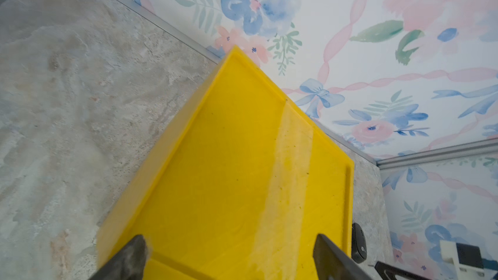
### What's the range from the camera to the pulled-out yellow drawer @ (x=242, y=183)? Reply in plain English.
150 mm or so.

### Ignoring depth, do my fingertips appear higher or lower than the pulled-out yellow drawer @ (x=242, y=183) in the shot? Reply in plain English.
The fingertips are lower in the shot.

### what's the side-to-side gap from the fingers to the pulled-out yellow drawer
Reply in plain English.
I'd say 8 mm to the right.

